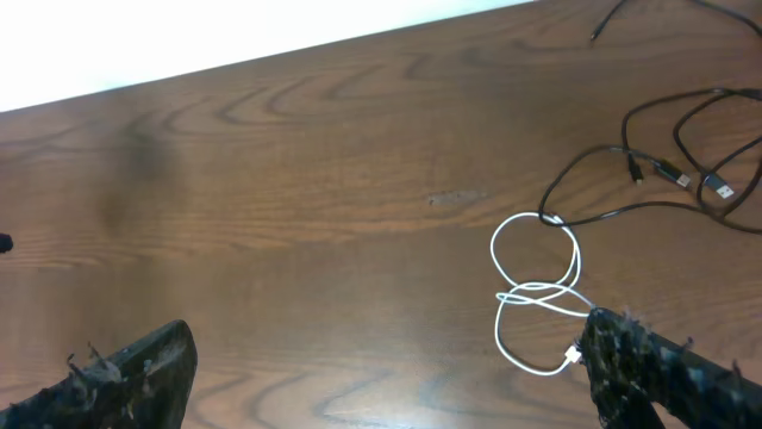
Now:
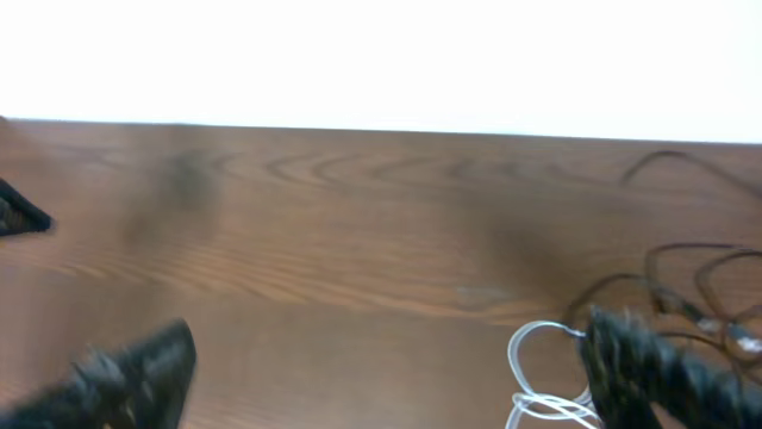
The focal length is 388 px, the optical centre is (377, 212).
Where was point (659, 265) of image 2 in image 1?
[631, 129]
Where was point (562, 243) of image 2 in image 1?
[532, 128]
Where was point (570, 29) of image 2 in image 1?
out of view
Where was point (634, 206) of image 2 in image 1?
[605, 69]
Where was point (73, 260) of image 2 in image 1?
[64, 254]
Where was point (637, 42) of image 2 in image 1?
out of view
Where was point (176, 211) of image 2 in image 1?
[143, 183]
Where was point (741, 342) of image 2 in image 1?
[719, 191]
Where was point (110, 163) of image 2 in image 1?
[62, 149]
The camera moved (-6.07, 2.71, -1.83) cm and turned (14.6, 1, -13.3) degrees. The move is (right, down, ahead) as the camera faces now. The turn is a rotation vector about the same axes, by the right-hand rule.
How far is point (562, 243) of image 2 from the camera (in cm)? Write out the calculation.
Match in image 1: (532, 128)
Lens distortion: small
Corrected for the turn = (532, 128) rotated by (-14.6, -1, 13.3) degrees = (526, 264)
Shift in x = 526 - 562 = -36 px
Pixels from centre = 526 - 377 = 149 px
Depth = (focal length * move right - pixels from centre * move ahead) / shift = (388 * (-6.07) - 149 * (-1.83)) / (-36) = (-2355.16 - (-272.67)) / (-36) = -2082.49 / (-36) = 57.8 cm
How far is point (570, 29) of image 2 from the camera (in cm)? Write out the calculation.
Match in image 1: out of view, so can't triangulate
Depth by eye: about 53.2 cm
